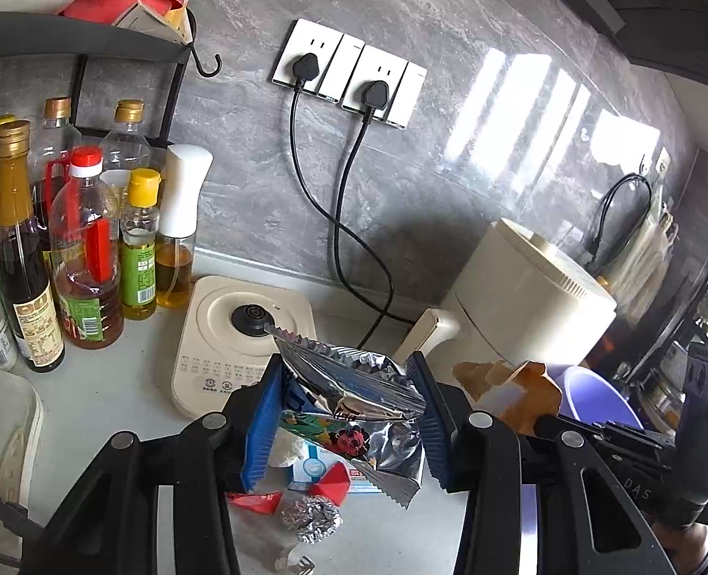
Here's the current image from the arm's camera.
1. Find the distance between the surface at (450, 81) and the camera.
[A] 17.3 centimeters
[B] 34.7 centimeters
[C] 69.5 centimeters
[B]
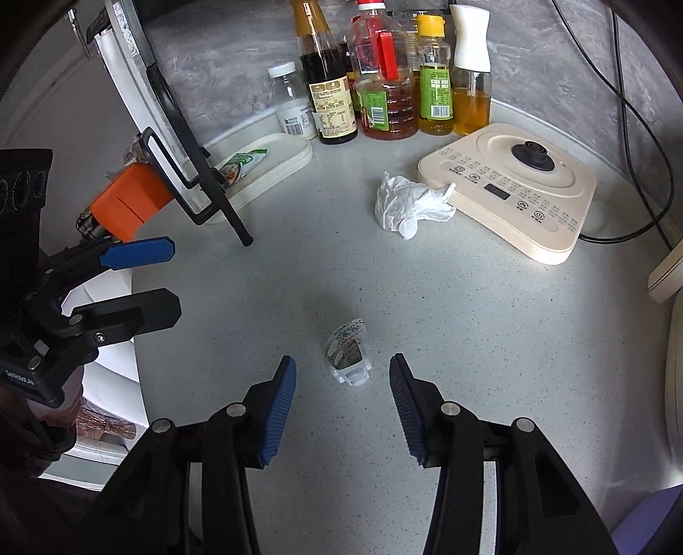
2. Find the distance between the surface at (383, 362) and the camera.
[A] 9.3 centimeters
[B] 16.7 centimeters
[B]
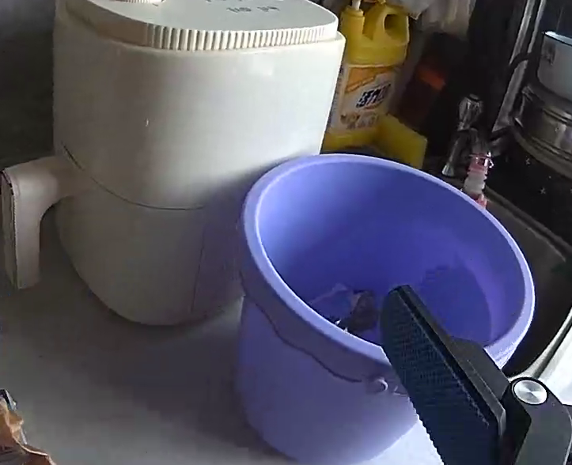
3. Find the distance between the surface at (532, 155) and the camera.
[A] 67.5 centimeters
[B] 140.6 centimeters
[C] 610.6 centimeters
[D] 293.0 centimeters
[A]
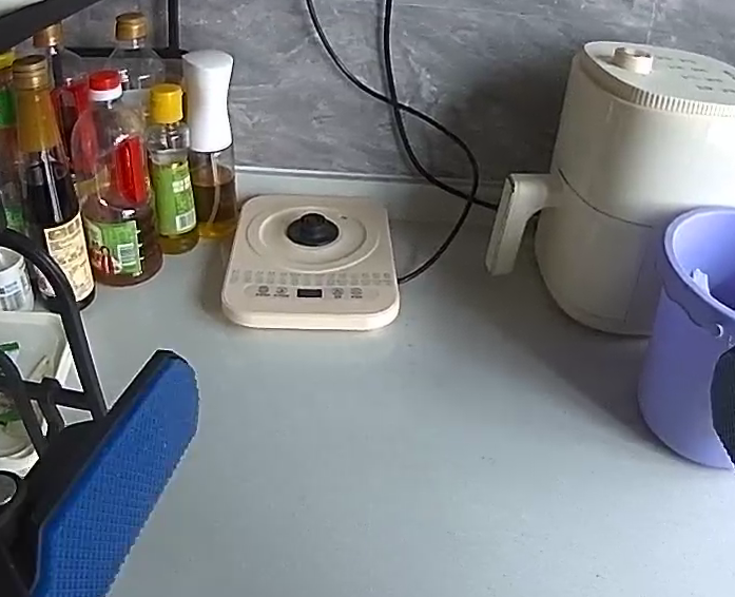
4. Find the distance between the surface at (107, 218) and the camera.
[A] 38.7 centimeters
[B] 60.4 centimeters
[B]
